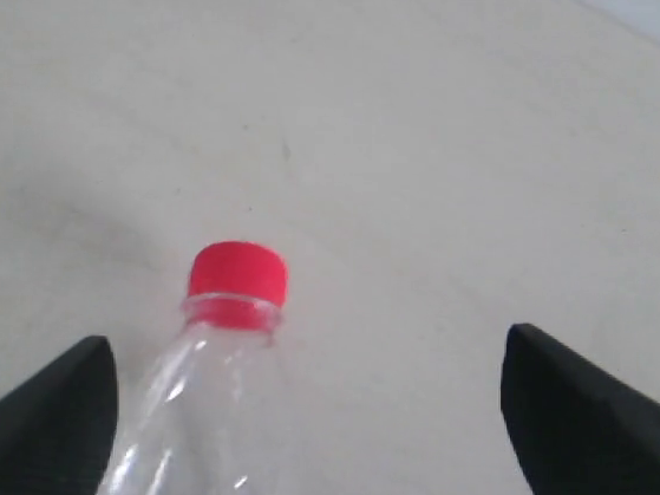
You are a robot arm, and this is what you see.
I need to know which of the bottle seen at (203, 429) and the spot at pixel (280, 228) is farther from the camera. The spot at pixel (280, 228).
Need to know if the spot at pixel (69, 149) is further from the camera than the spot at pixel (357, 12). No.
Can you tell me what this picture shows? A clear plastic bottle with a red cap is seen close up against a pale surface, with two dark gripper fingers at the lower edges.
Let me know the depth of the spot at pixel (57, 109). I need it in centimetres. About 24.4 cm.
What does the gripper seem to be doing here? It seems to be getting into position to pick up a bottle.
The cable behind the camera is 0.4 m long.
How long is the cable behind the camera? 0.4 m
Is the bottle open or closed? It is closed, with its cap on.
